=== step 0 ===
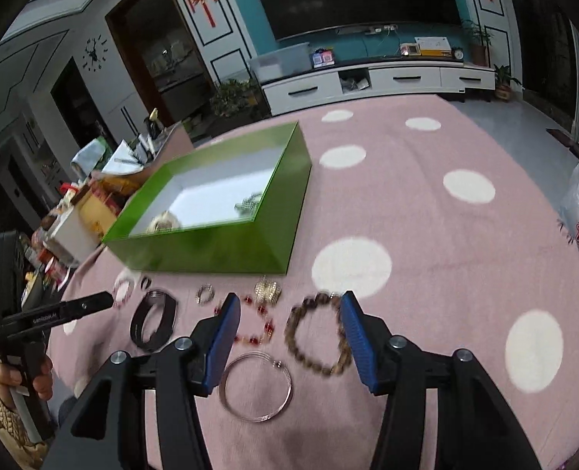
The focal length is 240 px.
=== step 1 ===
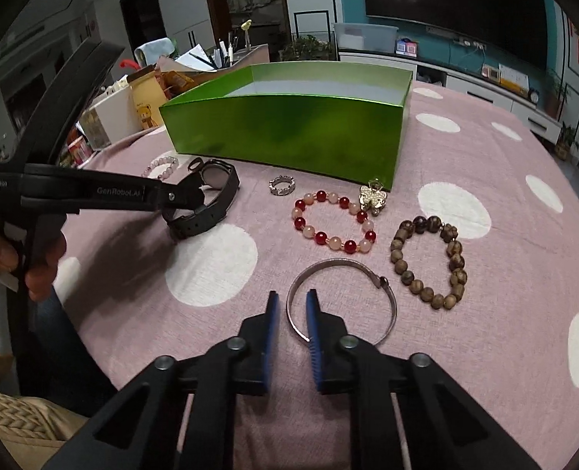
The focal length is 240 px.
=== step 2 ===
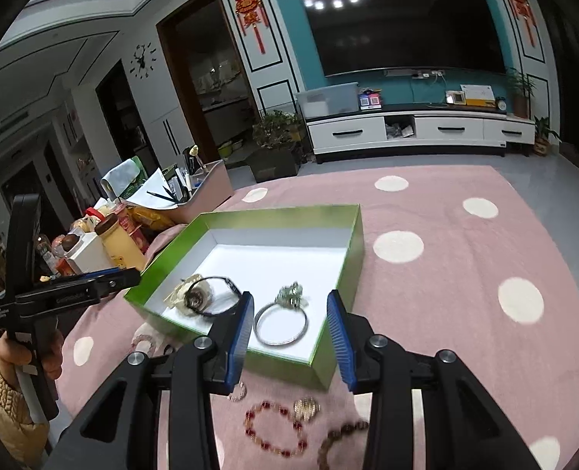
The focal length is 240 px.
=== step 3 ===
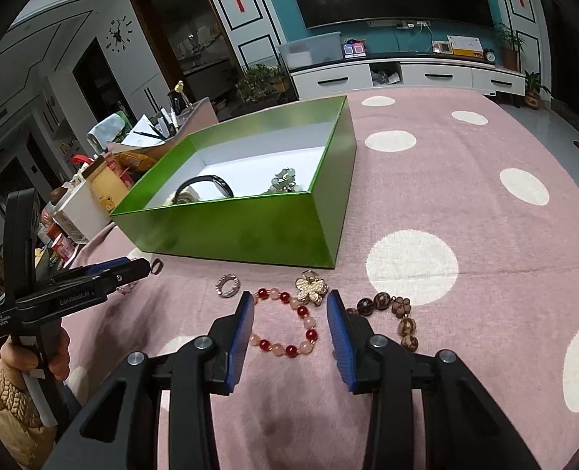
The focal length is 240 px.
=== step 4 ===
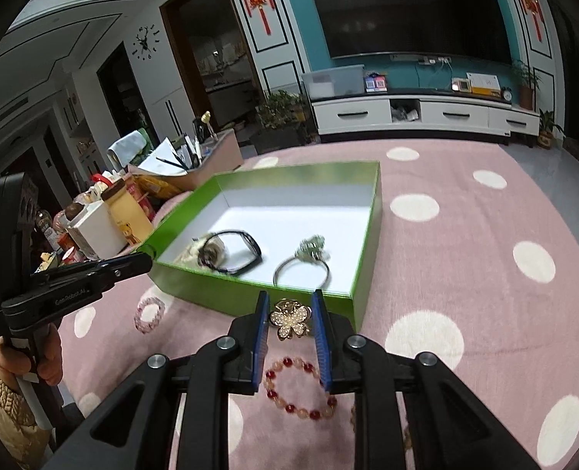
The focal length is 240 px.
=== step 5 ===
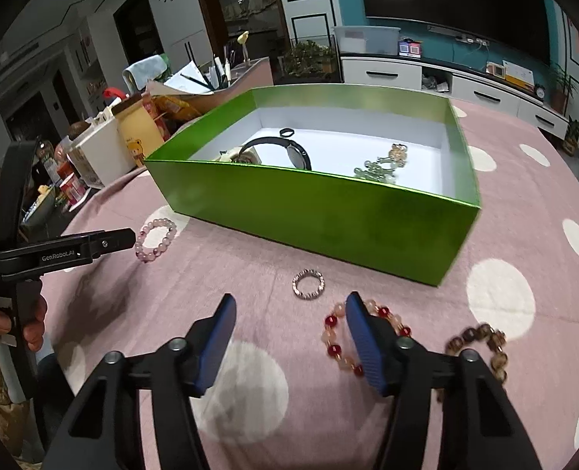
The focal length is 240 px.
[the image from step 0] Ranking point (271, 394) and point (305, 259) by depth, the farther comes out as point (305, 259).
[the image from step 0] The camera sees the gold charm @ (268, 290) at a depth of twenty centimetres.
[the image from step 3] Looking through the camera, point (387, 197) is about twenty-one centimetres away.
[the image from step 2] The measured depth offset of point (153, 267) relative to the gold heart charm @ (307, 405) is fifteen centimetres.
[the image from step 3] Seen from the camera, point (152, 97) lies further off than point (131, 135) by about one hundred fifty-nine centimetres.
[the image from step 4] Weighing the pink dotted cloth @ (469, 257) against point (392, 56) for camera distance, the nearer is the pink dotted cloth @ (469, 257).
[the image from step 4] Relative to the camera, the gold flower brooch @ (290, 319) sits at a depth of twelve centimetres.
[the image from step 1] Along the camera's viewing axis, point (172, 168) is twenty-five centimetres out.
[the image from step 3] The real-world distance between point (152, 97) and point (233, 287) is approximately three hundred centimetres.
